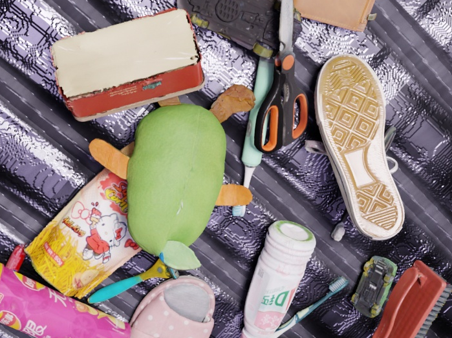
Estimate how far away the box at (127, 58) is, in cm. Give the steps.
Edges: (57, 84), (198, 45)
Real size parallel to the image plane ≈ 17.1 cm
Apparent size = sqrt((198 - 57)^2 + (84 - 45)^2) = 146 px
Focal length ≈ 590 px
Depth = focal length * real size / apparent size = 590 * 17.1 / 146 = 69.1 cm
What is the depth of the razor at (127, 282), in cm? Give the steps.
Edges: (87, 299), (177, 270)
Real size parallel to the image plane ≈ 13.3 cm
Apparent size = sqrt((177 - 87)^2 + (299 - 270)^2) = 95 px
Depth = focal length * real size / apparent size = 590 * 13.3 / 95 = 82.6 cm
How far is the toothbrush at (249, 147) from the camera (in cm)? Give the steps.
Edges: (268, 58), (241, 216)
Real size parallel to the image plane ≈ 21.3 cm
Apparent size = sqrt((268 - 241)^2 + (216 - 58)^2) = 160 px
Depth = focal length * real size / apparent size = 590 * 21.3 / 160 = 78.5 cm
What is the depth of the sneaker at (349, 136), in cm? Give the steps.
Edges: (342, 54), (363, 235)
Real size parallel to the image plane ≈ 23.7 cm
Apparent size = sqrt((363 - 342)^2 + (235 - 54)^2) = 182 px
Depth = focal length * real size / apparent size = 590 * 23.7 / 182 = 76.8 cm
